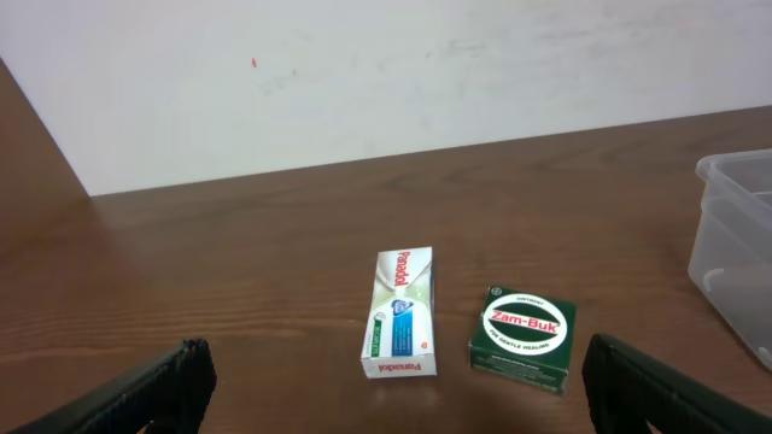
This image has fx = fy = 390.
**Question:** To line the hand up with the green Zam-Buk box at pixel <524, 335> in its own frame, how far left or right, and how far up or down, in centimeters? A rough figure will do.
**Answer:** The gripper should go 9 cm right and 11 cm down.

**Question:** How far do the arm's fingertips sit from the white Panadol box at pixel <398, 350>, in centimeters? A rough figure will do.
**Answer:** About 18 cm straight-line.

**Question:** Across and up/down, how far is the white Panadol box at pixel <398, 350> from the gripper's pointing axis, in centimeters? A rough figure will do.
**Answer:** In the gripper's frame, pointing the fingers straight at the white Panadol box at pixel <398, 350> calls for a shift of 1 cm right and 13 cm down.

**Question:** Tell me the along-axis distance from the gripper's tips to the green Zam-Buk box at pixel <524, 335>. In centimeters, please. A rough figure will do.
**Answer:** Estimated 13 cm.

